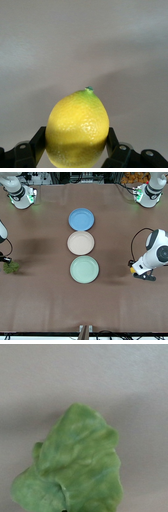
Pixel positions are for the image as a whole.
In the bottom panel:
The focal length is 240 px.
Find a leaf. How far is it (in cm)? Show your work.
Position in the image: (73, 468)
Edge pixels: (33, 450), (119, 479)
Apparent span = sqrt((119 - 33)**2 + (479 - 450)**2) = 91 px
Physical span ~ 5.7 cm
Distance = focal length * physical span / apparent span = 240 * 5.7 / 91 = 15.0 cm
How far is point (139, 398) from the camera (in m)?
0.21
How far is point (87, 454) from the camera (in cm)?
14.5
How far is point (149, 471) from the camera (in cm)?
22.0
